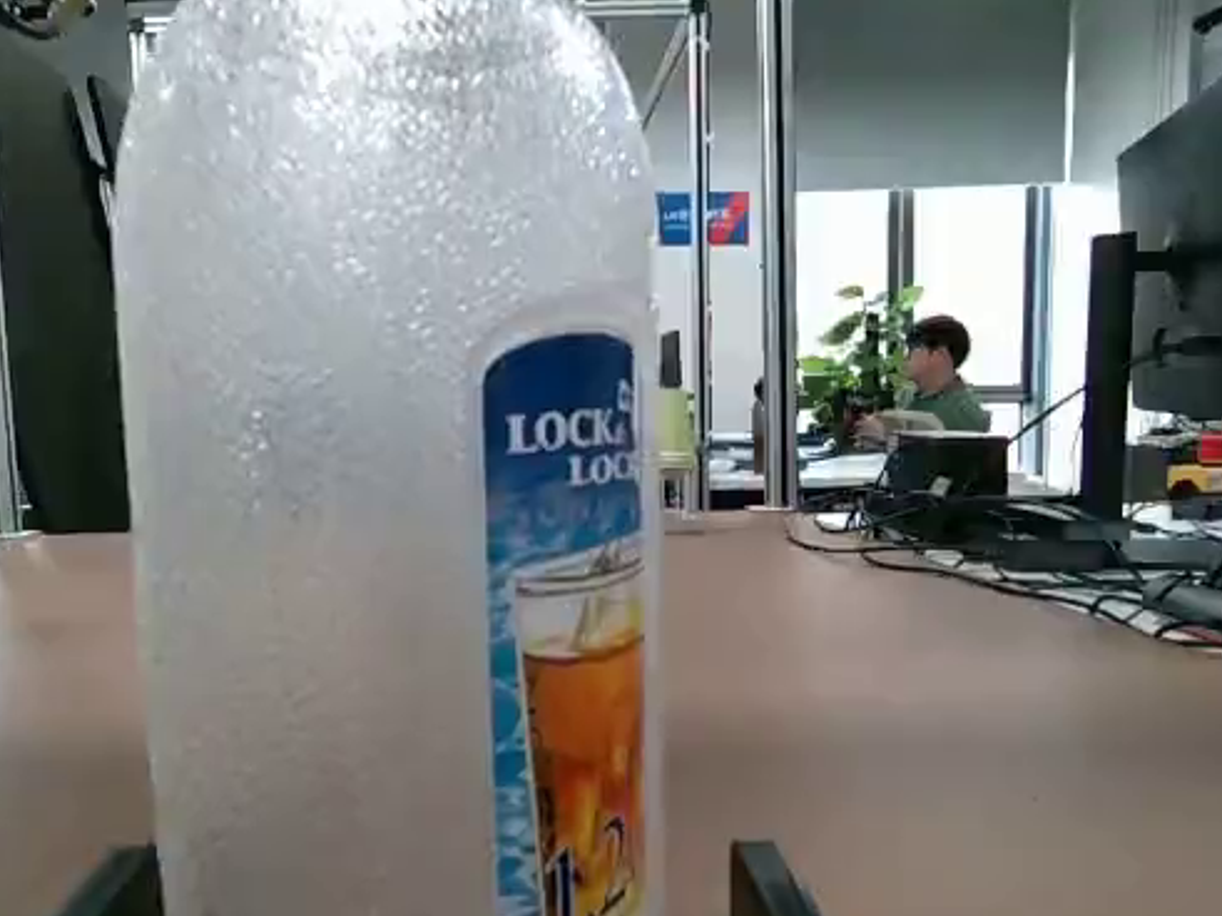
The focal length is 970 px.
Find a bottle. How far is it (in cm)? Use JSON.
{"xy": [387, 187], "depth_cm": 12.6}
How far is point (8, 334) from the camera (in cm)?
141.5
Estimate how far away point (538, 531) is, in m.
0.135
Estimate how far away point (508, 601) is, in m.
0.134
